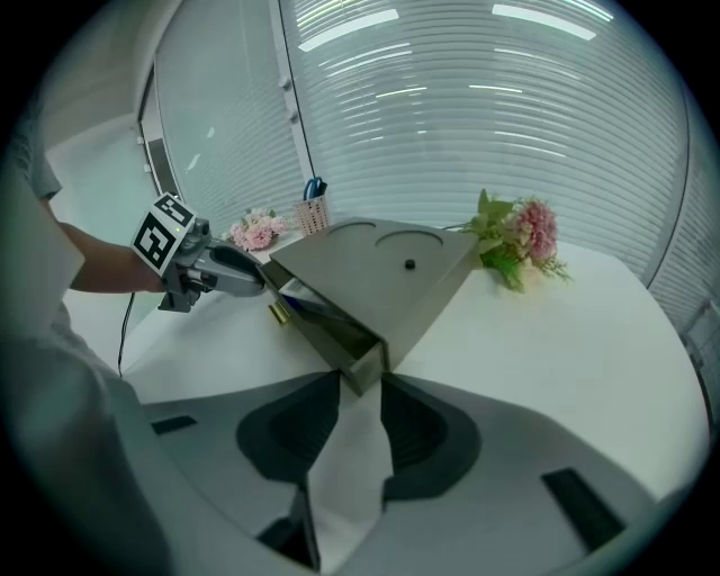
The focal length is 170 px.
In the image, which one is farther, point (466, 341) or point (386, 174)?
point (386, 174)

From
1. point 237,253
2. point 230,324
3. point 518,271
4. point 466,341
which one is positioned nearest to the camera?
point 466,341

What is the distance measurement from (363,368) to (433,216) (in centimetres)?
38.5

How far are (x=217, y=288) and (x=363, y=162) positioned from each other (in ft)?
1.299

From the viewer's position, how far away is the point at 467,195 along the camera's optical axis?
309 mm

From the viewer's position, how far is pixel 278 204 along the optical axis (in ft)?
1.678

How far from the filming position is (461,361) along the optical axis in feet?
0.404

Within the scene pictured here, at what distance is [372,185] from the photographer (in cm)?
37.7

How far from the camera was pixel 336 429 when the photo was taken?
10.1 centimetres

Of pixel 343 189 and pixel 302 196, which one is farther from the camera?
pixel 302 196

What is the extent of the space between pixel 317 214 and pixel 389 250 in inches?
10.48

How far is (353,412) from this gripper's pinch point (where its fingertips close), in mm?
39

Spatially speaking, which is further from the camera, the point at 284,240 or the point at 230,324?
the point at 284,240

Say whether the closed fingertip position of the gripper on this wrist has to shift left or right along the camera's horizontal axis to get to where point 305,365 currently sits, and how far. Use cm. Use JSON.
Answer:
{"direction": "left", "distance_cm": 4.6}

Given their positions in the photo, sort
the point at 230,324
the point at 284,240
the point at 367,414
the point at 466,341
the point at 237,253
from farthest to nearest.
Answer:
1. the point at 284,240
2. the point at 237,253
3. the point at 230,324
4. the point at 466,341
5. the point at 367,414

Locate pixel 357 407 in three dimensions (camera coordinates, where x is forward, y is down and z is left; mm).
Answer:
(112, 90, 4)

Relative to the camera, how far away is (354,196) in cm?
41.2

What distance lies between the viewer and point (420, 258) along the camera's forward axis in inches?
6.47

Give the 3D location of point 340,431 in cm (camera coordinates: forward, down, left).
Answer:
(10.0, 10.3, 1.6)

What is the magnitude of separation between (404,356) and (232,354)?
0.189m

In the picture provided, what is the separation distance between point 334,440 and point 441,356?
107 mm

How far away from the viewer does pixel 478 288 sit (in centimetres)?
18.4

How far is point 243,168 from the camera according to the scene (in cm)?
46.3

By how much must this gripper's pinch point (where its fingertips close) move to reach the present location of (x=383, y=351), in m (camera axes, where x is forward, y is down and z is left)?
(0.010, -0.008, -0.022)

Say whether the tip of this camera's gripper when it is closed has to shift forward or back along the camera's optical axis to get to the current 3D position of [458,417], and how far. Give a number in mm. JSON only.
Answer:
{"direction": "back", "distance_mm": 55}

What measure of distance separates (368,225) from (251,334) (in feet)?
0.777

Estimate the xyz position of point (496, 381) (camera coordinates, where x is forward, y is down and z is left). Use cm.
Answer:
(10.2, 7.3, -10.6)
